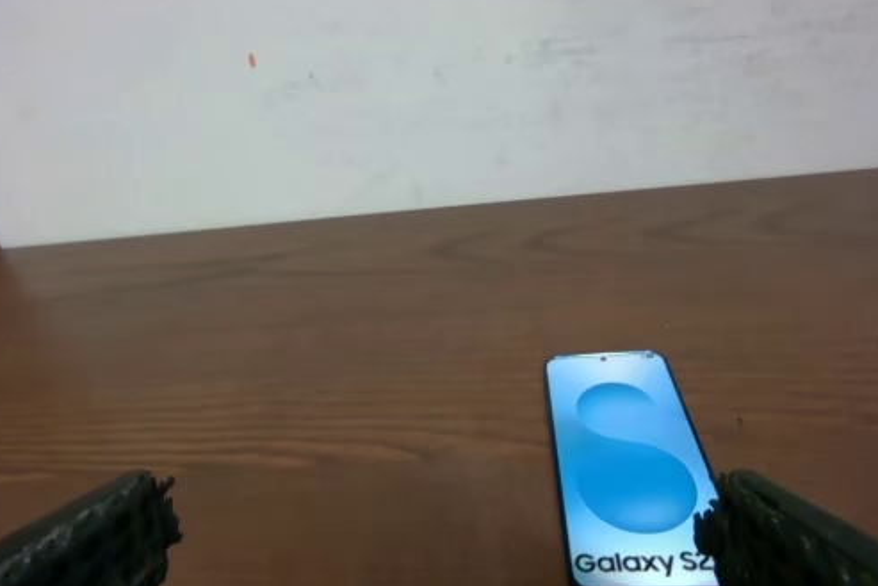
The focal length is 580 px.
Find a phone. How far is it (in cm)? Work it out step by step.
Location: (633, 469)
Opposite edges: (560, 486), (707, 469)
Size in pixels = sqrt((707 - 560)^2 + (486 - 469)^2) = 148 px
Physical size ≈ 7.3 cm
Distance = focal length * physical size / size in pixels = 580 * 7.3 / 148 = 28.6 cm
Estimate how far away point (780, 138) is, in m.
0.569
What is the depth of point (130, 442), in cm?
35.8
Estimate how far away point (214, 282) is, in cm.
52.9
